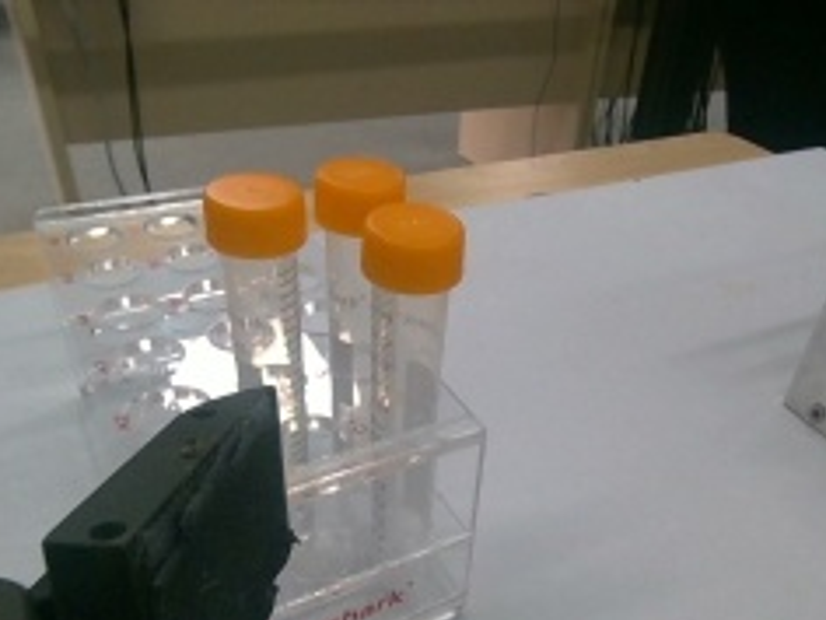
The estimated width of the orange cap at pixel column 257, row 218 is 20 mm.
